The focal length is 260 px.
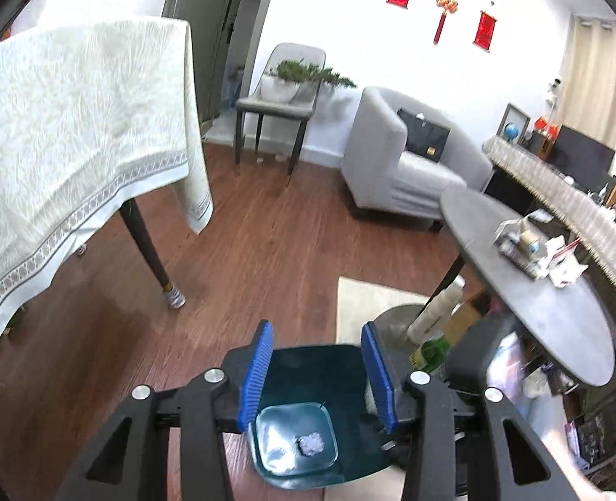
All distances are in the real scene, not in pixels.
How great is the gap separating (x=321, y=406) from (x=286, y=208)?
2.976 feet

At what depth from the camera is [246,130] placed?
1695 millimetres

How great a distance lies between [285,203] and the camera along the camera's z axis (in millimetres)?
1262

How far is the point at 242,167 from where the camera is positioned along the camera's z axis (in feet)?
4.912

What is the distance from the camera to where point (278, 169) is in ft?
5.160

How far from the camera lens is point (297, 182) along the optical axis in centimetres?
147.1

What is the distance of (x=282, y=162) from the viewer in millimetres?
1674

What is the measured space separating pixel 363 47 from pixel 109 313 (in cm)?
186.5

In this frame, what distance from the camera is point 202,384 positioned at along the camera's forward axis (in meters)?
0.076

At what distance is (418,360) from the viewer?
0.472m

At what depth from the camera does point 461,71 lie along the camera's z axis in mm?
1190

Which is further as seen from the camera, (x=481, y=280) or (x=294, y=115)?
(x=294, y=115)

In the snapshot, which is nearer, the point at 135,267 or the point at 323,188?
the point at 135,267

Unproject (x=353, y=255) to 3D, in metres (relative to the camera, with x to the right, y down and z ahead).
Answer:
(0.190, 0.020, 1.062)

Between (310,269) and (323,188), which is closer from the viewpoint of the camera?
(310,269)

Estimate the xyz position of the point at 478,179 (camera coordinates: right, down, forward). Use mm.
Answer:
(902, -387, 1122)

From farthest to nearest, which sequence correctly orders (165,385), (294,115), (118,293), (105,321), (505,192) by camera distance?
1. (505,192)
2. (294,115)
3. (118,293)
4. (105,321)
5. (165,385)

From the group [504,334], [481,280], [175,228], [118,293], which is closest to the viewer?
[504,334]

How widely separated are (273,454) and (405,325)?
478 millimetres

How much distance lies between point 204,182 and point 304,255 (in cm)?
56.8

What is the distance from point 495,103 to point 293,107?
1433 millimetres

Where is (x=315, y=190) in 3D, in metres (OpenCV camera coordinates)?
(0.044, -0.344, 1.448)

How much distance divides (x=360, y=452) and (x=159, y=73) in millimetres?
746
